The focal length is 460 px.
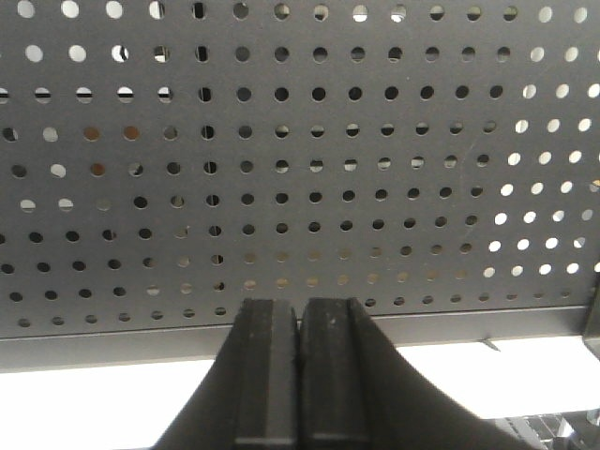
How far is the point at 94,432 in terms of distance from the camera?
0.234 metres

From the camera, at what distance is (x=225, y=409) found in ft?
0.227

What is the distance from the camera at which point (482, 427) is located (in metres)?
0.063

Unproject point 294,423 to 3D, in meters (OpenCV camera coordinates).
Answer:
(-0.001, 0.032, 0.069)

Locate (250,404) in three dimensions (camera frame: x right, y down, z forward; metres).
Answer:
(-0.007, 0.030, 0.071)

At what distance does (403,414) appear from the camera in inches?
2.54

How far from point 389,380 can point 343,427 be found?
11 millimetres

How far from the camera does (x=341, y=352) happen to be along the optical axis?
86mm

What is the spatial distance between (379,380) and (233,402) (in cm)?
2.3

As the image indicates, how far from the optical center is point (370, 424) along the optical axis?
67 mm

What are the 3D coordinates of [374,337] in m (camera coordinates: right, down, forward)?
(0.014, 0.025, 0.089)

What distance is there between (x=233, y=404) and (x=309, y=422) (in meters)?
0.012

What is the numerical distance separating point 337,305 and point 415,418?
0.161 ft

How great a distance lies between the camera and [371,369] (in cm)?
7.8

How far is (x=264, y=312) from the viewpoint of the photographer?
0.099 m

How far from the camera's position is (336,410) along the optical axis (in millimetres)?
71
